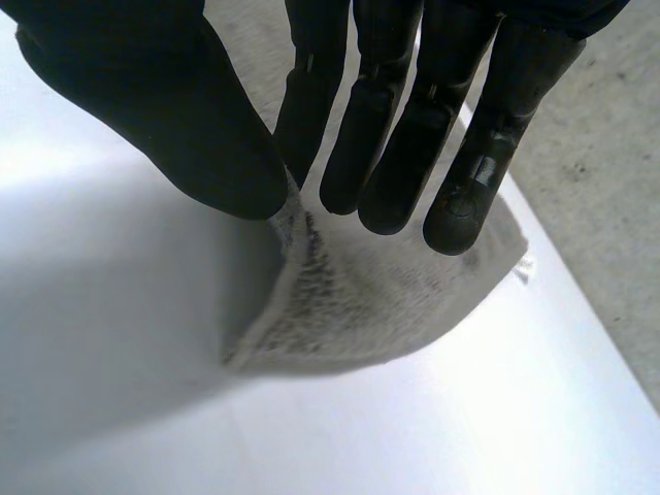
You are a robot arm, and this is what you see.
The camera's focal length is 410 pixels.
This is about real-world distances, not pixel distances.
**Question:** Kindly provide the distance between the spot at (641, 157) and the spot at (600, 43).
**Answer:** 152 mm

**Question:** Between the spot at (590, 135) and the spot at (651, 378), how far is it?
**Answer:** 310 mm

**Question:** Camera-to-spot at (585, 224) range?
**Answer:** 525 mm

**Question:** What depth would a depth sensor at the camera report for the spot at (641, 157)?
**Answer:** 483 mm

**Question:** Is the gap between the camera and the spot at (590, 135) smaller than 1000 mm? Answer yes or no.
**Answer:** Yes

**Question:** Straight-line distance, the spot at (620, 227) to the spot at (608, 224)?
**Answer:** 12 mm

**Question:** What's the depth of the spot at (651, 378) in this frame?
**Answer:** 490 mm

